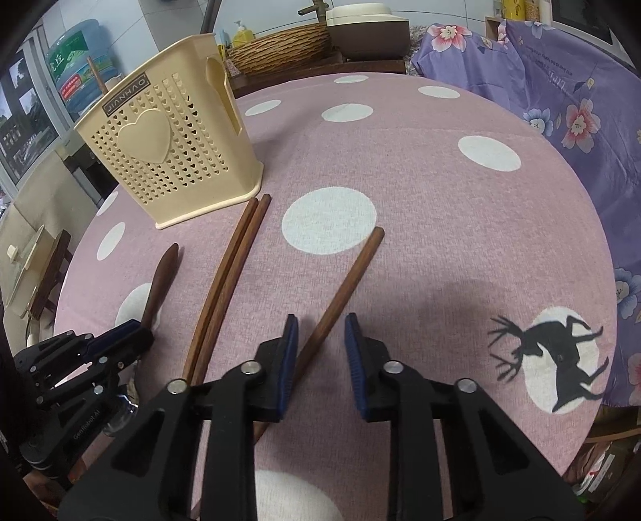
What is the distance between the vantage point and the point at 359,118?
27.1cm

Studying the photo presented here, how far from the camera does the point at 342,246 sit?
0.532 ft

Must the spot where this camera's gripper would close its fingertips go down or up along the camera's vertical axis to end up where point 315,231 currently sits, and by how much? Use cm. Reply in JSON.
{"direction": "up", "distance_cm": 5.6}

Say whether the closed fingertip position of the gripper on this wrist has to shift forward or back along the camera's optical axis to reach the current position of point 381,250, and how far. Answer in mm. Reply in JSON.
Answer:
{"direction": "forward", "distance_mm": 24}

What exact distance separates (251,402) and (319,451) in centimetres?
6.2

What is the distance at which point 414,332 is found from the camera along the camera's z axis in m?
0.120

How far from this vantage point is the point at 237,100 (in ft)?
1.577

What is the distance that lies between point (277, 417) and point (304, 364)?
0.196ft

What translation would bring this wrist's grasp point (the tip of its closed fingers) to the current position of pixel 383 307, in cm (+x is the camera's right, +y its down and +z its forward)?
(3.3, -0.9, 0.3)

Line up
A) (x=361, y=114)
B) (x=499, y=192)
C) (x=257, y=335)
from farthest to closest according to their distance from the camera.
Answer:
(x=361, y=114), (x=499, y=192), (x=257, y=335)

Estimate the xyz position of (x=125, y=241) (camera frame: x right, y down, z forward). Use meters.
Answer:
(-0.250, -0.023, 0.243)

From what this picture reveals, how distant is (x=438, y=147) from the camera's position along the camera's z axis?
0.207m

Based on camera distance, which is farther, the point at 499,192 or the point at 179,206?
the point at 179,206

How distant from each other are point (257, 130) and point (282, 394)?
13.82 inches

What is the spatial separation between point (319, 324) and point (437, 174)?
15.6 centimetres

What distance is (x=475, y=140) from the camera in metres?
0.206

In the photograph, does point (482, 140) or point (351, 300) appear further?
point (482, 140)

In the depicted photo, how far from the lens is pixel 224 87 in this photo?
16.1 cm

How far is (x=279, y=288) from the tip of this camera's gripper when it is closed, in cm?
4.1

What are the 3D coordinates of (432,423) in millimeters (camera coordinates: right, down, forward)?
(30, 44, 50)

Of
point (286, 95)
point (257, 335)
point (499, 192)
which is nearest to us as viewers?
point (257, 335)

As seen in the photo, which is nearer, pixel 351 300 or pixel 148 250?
pixel 351 300

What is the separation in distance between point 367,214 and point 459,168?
4.02 inches

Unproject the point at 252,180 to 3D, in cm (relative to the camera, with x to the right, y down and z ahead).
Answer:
(-6.3, -7.2, 21.3)

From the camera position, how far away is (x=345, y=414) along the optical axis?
0.337 ft

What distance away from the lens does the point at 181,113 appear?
13.7cm

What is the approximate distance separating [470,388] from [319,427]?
7.6 cm
